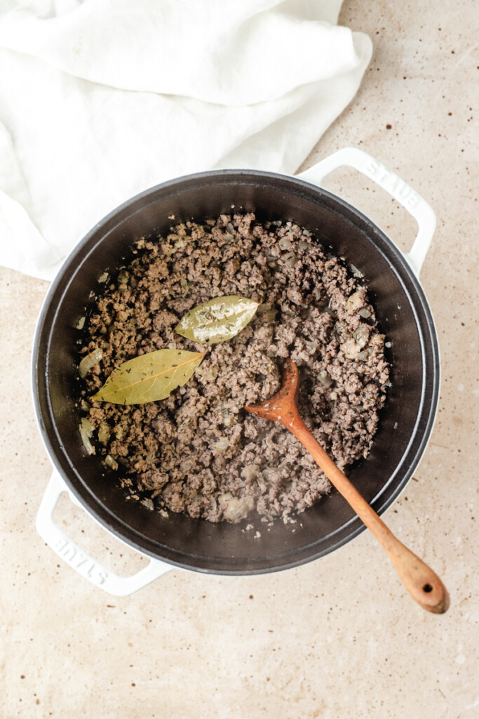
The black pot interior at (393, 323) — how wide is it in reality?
About 25.4 centimetres
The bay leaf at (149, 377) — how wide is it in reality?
About 3.1 centimetres
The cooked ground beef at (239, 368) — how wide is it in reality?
About 20.3 centimetres
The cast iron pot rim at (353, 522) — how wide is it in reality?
About 24.5 centimetres
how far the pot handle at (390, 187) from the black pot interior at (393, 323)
About 8.7 centimetres
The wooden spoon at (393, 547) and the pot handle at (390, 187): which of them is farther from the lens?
The pot handle
